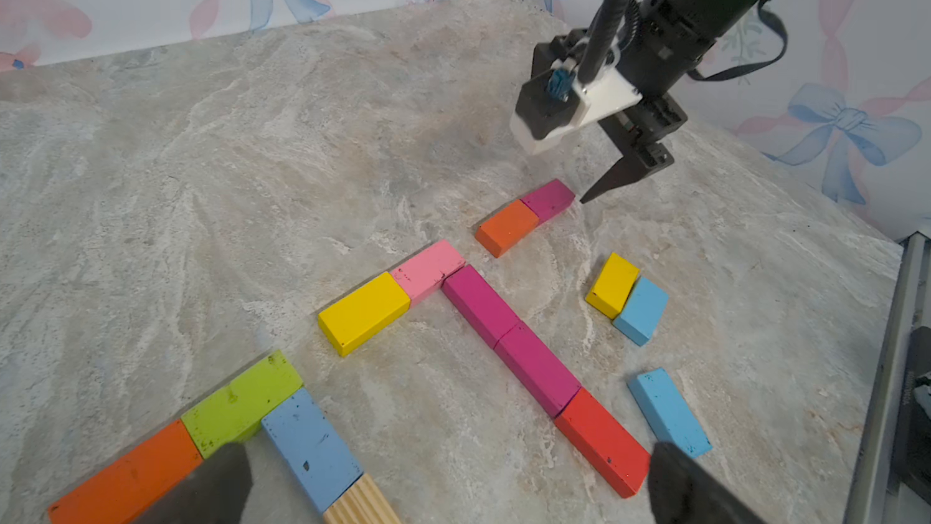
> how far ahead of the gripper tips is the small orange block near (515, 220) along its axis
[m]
About 0.287 m.
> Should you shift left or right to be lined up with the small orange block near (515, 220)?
Right.
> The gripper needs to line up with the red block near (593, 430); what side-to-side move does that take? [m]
Right: 0.096 m.
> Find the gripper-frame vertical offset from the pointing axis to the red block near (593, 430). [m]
Down: 0.157 m.
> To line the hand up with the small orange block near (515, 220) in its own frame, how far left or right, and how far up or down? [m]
Right: 0.061 m, down: 0.090 m.
